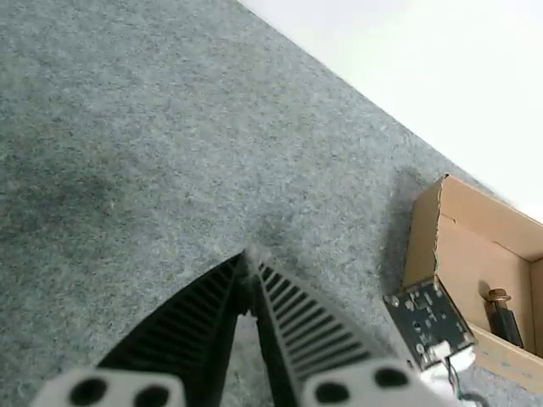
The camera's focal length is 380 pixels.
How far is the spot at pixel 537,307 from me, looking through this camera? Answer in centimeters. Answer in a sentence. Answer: The spot at pixel 537,307 is at a depth of 38.3 cm.
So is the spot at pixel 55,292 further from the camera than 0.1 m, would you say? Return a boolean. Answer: true
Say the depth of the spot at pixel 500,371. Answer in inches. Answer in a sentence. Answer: In camera coordinates, the spot at pixel 500,371 has a depth of 12.8 in.
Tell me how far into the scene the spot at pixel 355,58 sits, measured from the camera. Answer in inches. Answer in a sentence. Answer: Along the camera's viewing axis, the spot at pixel 355,58 is 18.0 in out.
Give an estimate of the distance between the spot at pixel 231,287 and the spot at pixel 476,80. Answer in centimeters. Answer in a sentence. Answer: The Euclidean distance from the spot at pixel 231,287 to the spot at pixel 476,80 measures 39.8 cm.
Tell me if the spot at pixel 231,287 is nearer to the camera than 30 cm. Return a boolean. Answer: true
